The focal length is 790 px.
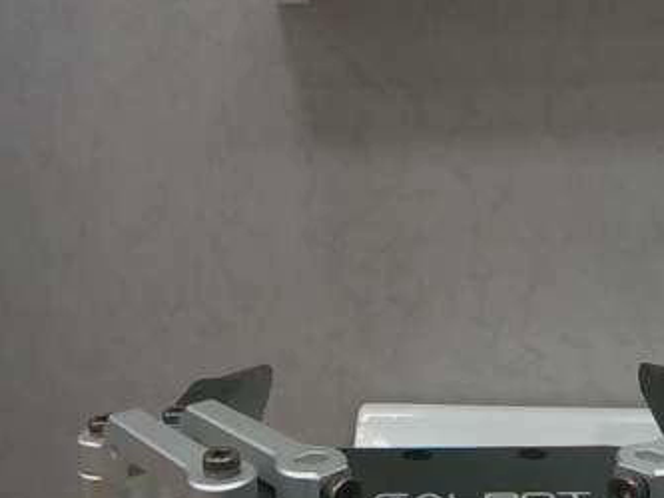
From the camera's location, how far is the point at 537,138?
0.66 meters

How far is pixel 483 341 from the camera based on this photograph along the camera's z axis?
702 mm

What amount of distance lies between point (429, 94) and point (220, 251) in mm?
240

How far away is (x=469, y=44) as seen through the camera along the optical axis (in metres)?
0.66

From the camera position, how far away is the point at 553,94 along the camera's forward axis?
0.65m

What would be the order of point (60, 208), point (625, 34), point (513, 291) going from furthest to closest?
1. point (60, 208)
2. point (513, 291)
3. point (625, 34)

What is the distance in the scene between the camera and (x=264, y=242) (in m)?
0.73

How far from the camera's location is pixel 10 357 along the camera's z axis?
79.8cm

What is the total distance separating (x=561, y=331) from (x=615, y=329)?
47mm

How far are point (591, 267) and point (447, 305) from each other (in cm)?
13.2

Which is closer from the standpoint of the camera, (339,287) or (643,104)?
(643,104)

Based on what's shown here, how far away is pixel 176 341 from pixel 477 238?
11.79 inches

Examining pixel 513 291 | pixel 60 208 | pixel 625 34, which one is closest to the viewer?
pixel 625 34

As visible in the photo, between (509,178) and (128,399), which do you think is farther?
(128,399)

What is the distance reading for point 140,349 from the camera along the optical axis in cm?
77.1

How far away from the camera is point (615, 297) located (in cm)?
67.1

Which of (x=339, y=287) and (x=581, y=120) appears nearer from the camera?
(x=581, y=120)

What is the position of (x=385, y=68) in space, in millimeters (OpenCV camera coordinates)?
(47, -158, 674)

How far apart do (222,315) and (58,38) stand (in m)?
0.29

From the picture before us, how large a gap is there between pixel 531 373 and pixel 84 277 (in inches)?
16.75

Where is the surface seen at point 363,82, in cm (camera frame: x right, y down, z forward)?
(2.9, -14.6, 68.0)

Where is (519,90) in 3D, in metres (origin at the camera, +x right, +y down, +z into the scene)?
(0.161, -0.137, 0.655)

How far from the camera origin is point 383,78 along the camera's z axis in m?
0.68
